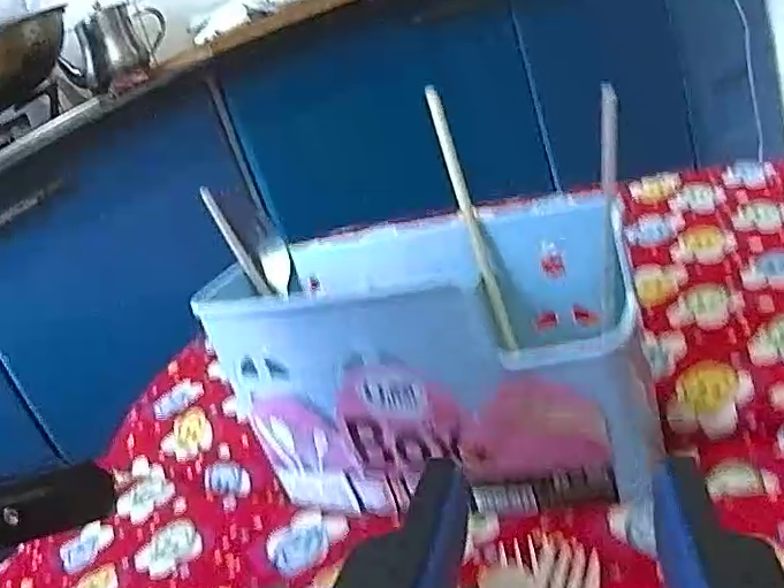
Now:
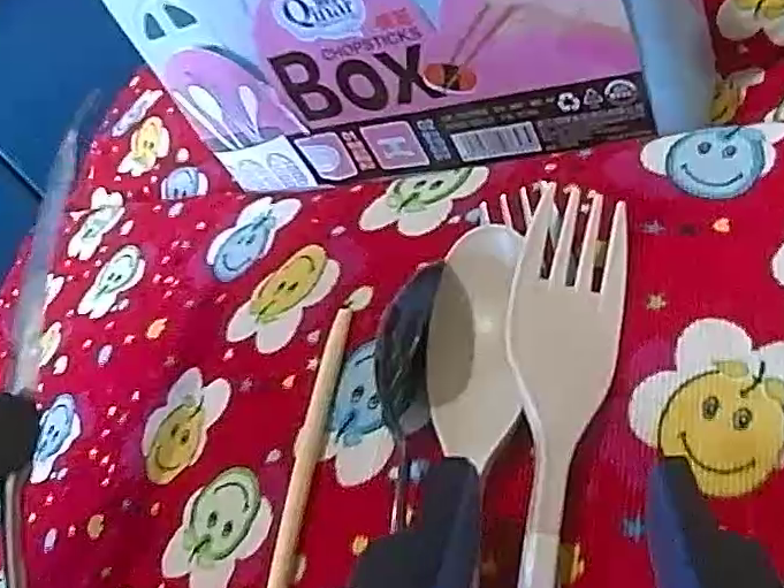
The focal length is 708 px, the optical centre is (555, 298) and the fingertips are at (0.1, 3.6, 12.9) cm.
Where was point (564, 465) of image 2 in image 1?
out of view
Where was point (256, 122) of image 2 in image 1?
[322, 457]
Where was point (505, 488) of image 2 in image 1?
out of view
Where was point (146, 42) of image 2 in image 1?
[240, 377]
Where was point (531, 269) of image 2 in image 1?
out of view
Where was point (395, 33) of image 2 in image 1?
[445, 422]
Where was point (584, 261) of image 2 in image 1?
out of view
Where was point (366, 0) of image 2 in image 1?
[428, 397]
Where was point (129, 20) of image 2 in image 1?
[230, 359]
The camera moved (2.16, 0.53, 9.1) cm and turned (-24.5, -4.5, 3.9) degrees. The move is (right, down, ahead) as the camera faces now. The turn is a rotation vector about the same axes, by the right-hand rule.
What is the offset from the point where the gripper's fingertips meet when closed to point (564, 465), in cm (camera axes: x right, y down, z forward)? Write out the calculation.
Match in image 1: out of view, so can't triangulate
Depth ≈ 13.3 cm
Right of the camera = (x − centre x) × depth / focal length = (564 − 555) × 13.3 / 708 = 0.2 cm
Down from the camera = (y − centre y) × depth / focal length = (465 − 298) × 13.3 / 708 = 3.1 cm
From the fingertips = (right, down, depth) − fingertips = (0.2, 3.1, 13.3) − (0.1, 3.6, 12.9) = (0.1, -0.5, 0.4) cm
Between the fingers? yes
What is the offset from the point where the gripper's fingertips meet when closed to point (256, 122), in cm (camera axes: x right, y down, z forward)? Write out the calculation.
Match in image 1: (322, 457)
Lens distortion: too large to triangulate
Depth ≈ 22.0 cm
Right of the camera ≈ -10.2 cm
Down from the camera ≈ -6.0 cm
From the fingertips = (right, down, depth) − fingertips = (-10.2, -6.0, 22.0) − (0.1, 3.6, 12.9) = (-10.3, -9.6, 9.1) cm
Between the fingers? no
